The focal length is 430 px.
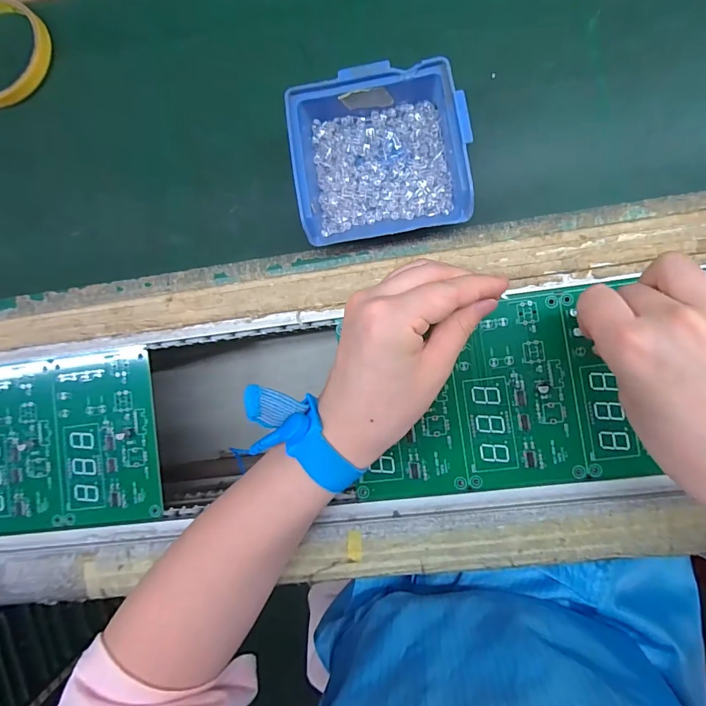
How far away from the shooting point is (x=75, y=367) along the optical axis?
0.34 meters

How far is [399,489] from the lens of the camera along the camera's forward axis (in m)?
0.31

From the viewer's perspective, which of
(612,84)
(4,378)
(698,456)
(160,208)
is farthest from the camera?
(4,378)

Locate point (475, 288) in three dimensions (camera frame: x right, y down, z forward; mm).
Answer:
(65, -35, 218)

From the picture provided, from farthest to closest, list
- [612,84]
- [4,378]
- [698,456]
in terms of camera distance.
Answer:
[4,378] > [612,84] > [698,456]

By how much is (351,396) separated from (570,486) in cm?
16.4

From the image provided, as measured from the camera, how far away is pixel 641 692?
0.26 meters

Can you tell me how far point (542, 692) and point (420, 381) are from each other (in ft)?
0.62

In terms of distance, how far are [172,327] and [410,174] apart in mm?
199

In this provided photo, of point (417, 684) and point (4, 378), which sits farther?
point (4, 378)

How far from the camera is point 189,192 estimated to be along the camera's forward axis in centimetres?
31.3

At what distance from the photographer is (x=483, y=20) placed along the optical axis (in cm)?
26.1

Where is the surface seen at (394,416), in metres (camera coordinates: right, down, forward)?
(0.022, 0.030, 0.223)

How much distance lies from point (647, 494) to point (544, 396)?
0.267ft

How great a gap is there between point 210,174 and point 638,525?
14.62 inches

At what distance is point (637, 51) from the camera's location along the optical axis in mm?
249

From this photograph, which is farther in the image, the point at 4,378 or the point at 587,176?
the point at 4,378

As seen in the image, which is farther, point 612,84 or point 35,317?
point 35,317

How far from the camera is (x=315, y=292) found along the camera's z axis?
0.965ft

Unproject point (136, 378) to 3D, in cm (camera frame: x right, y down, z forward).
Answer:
(-15.9, 1.6, 33.2)

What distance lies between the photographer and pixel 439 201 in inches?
10.16

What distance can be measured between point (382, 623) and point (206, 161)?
0.36 meters

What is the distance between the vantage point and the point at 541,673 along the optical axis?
0.27m
